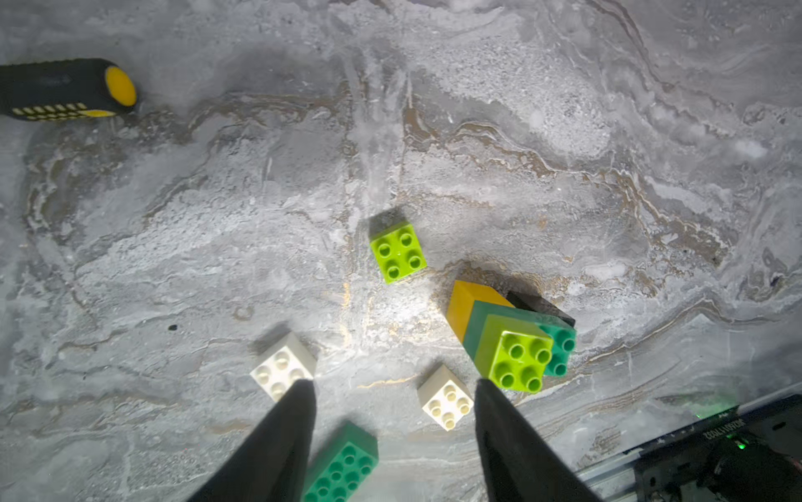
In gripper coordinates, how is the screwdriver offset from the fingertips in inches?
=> left by 6.9 inches, up by 3.5 inches, forward by 4.1 inches
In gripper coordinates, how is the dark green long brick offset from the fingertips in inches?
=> left by 1.6 inches, down by 6.2 inches, forward by 2.4 inches
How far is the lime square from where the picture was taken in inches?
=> 7.6 inches
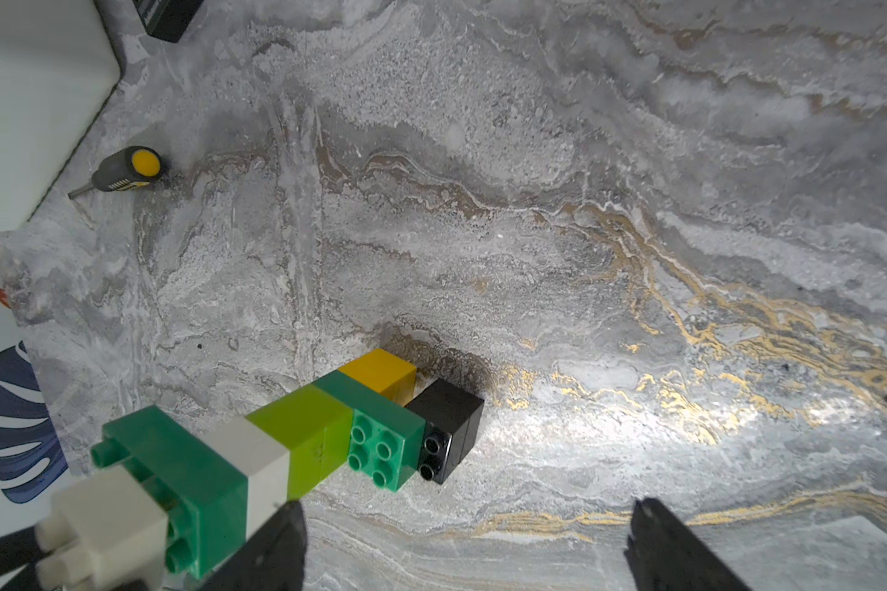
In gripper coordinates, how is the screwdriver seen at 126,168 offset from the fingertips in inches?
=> left by 10.6 inches, up by 1.2 inches, forward by 9.9 inches
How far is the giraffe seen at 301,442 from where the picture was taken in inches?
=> 7.2 inches
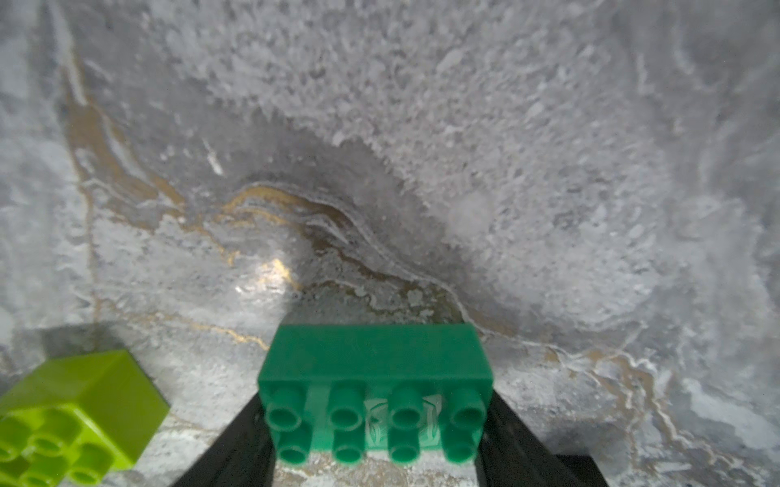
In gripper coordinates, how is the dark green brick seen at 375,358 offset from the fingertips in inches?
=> left by 0.1 inches, up by 1.1 inches, back by 0.4 inches
